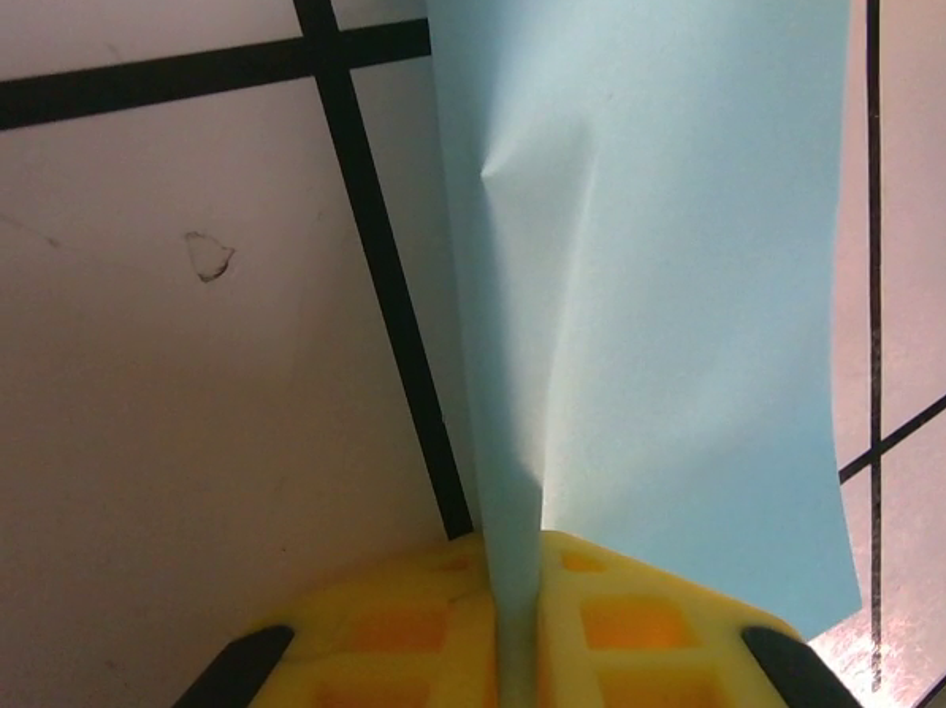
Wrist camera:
- Gripper-view vertical move to the sheet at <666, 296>: up
- TCP approach distance the sheet (centimetres): 2
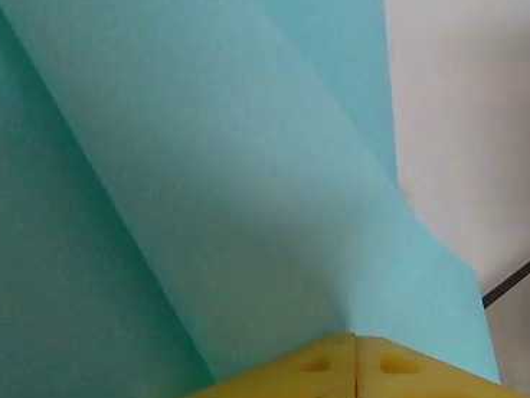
- Gripper-view vertical move to the sheet at <101, 241>: up
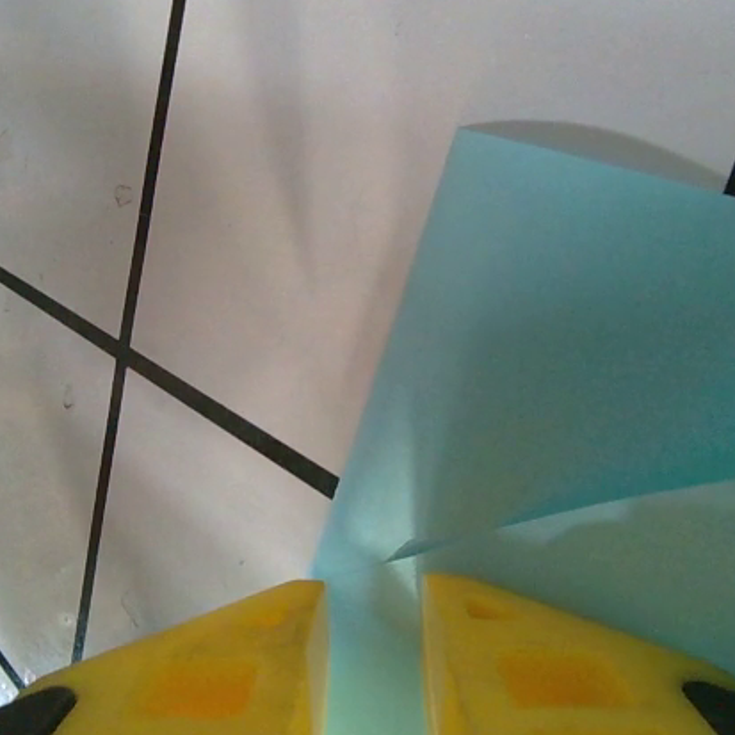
- Gripper-view vertical move to the paper at <645, 330>: up
